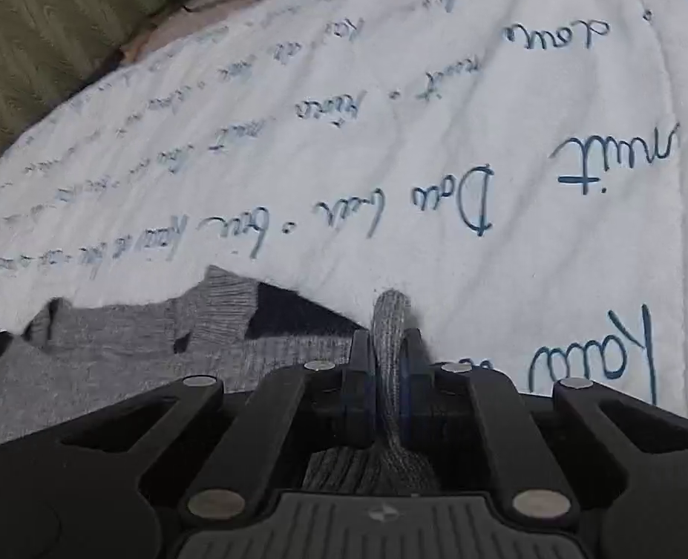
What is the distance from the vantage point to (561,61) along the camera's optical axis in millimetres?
178

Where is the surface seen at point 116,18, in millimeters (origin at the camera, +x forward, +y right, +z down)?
(743, -365, -395)

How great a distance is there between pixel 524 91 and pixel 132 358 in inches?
7.69

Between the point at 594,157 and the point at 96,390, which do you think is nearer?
the point at 594,157

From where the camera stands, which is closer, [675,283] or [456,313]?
[675,283]

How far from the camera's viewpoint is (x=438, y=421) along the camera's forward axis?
0.09 meters

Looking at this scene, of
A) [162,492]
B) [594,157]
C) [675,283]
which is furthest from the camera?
[594,157]

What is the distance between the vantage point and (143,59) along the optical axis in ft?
1.51

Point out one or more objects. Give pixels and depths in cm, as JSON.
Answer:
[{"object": "grey knitted sweater", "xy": [106, 384], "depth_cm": 21.8}]

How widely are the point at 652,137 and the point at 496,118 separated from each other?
0.06 metres

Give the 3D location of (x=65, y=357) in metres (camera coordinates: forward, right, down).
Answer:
(0.270, -0.150, 0.045)

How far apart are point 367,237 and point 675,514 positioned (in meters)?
0.15

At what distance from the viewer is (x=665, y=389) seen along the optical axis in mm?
111

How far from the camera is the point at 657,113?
5.69 inches

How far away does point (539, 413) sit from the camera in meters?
0.09

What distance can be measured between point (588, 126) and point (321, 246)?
10.5 centimetres

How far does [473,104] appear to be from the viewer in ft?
0.64

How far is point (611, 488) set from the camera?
6.3cm
